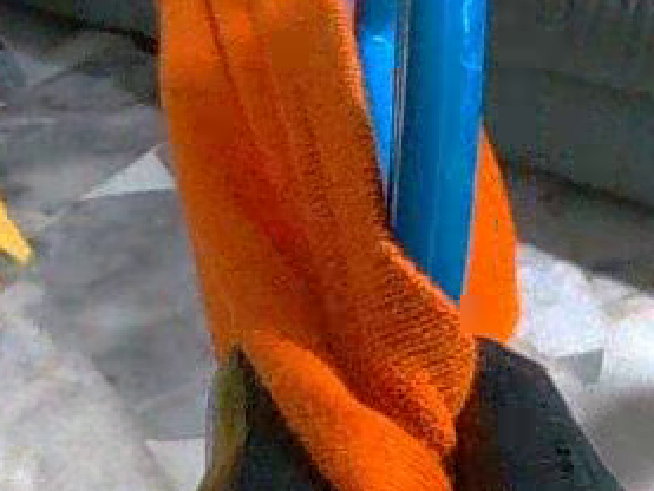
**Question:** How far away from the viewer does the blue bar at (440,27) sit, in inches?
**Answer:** 3.0 in

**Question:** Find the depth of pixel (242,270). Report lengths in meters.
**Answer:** 0.091 m

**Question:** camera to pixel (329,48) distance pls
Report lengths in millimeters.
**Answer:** 87 mm

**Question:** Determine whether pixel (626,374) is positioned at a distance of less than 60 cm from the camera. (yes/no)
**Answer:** no

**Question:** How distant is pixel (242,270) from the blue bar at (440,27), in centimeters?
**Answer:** 3.0 cm

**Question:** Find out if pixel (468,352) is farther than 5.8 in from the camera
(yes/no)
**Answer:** no

